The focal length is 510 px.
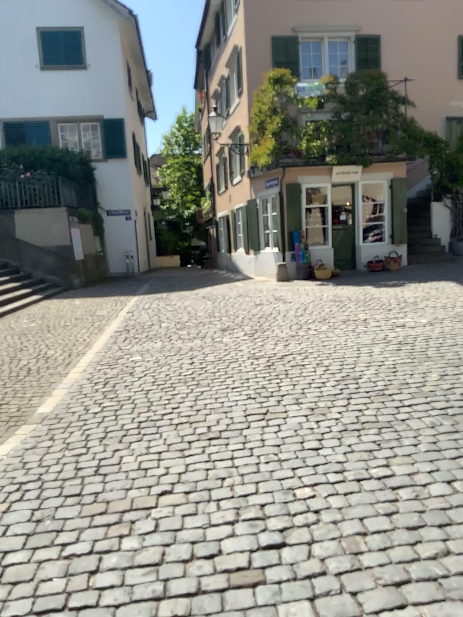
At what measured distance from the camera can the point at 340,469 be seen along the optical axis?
10.3 ft

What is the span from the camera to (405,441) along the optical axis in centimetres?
346

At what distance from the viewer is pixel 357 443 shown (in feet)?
11.5

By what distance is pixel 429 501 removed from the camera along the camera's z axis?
8.88 feet

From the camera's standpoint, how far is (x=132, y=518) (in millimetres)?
2807

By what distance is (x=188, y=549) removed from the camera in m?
2.49

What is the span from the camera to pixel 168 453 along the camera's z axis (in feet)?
11.8

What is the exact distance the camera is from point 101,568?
240cm

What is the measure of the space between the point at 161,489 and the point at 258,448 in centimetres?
78

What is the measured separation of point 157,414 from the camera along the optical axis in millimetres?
4367

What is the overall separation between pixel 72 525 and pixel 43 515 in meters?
0.26

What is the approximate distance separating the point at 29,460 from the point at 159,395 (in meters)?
1.39

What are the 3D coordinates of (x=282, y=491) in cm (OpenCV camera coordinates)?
(29, 108, 295)

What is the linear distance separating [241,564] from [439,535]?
0.95 meters

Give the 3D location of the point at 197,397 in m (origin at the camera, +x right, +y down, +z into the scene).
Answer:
(-0.32, 0.84, 4.69)

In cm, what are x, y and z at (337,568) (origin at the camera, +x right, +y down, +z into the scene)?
(47, 117, 225)
